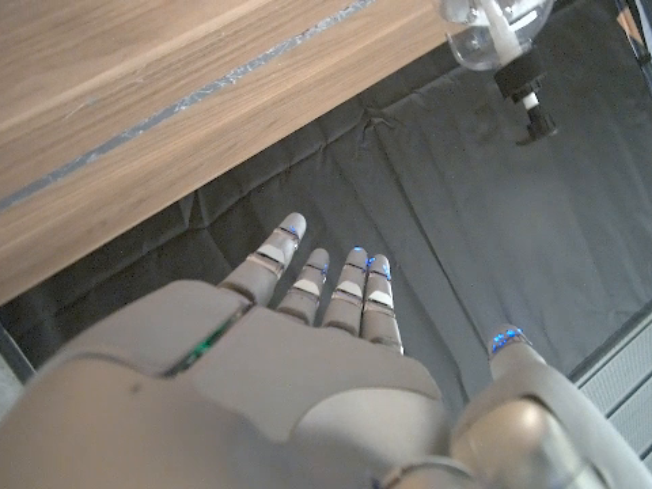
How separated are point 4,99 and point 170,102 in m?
0.13

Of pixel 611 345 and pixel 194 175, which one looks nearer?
pixel 194 175

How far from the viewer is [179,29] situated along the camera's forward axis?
27.8 centimetres

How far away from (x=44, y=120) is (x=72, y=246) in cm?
29.9

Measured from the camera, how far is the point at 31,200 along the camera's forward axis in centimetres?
37.1

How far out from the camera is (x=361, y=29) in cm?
43.4

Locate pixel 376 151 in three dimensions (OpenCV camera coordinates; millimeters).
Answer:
(113, -183, 648)

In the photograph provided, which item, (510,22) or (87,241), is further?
(87,241)

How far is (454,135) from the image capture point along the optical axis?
2.176 feet

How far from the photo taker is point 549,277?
2.265ft

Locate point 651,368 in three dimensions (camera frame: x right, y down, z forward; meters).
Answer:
(1.347, 0.475, 1.086)

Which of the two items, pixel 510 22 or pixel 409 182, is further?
pixel 409 182

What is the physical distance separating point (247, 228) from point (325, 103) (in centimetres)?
26.8

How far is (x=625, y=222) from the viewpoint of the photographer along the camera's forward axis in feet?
2.30

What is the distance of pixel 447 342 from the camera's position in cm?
67.4

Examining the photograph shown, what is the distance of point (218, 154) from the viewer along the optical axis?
523mm

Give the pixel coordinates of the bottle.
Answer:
(493,27)

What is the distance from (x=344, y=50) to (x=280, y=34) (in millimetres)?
142
